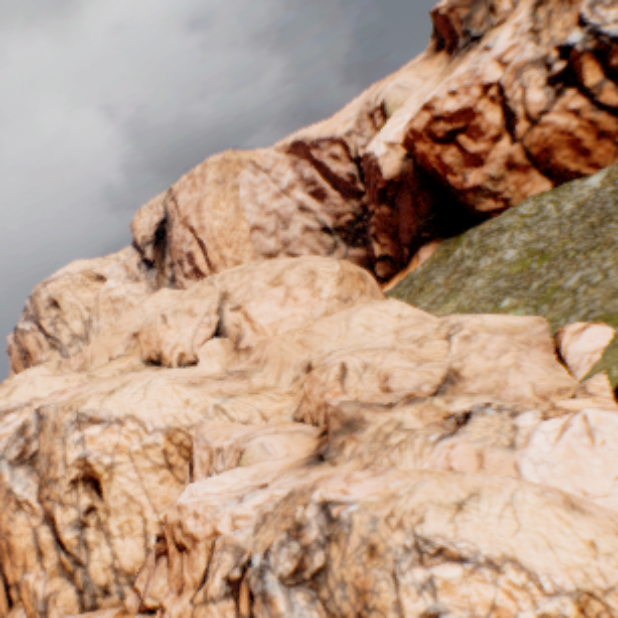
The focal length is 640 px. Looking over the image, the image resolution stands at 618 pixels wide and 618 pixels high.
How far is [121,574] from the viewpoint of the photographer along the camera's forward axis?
117ft

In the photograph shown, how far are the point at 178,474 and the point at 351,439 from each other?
13.3m

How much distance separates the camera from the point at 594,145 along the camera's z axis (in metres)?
50.5

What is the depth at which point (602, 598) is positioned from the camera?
17.9m

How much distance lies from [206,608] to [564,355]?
2005 cm

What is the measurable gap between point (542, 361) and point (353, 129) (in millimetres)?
53241

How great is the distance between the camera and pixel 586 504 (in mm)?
21485

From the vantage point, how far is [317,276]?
54.3m

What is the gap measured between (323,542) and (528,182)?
1595 inches

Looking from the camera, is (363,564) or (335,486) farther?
(335,486)

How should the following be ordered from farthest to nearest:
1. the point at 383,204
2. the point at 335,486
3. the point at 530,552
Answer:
1. the point at 383,204
2. the point at 335,486
3. the point at 530,552

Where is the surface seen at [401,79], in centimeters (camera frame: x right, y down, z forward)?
(943, -2526, 7583)

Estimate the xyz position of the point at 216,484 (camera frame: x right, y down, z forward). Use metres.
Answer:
(-4.64, 8.54, 30.45)

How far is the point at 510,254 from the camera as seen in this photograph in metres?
49.3

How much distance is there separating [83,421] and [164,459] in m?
5.97

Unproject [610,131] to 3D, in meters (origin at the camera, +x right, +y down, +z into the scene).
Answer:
(20.22, -12.06, 49.63)

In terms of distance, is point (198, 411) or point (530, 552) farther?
point (198, 411)

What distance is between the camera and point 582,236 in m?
43.6

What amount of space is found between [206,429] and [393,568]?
70.6 feet

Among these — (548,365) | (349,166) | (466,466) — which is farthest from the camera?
(349,166)

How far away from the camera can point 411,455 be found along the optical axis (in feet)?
80.8

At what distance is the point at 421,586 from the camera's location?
694 inches

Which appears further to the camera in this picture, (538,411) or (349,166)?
(349,166)
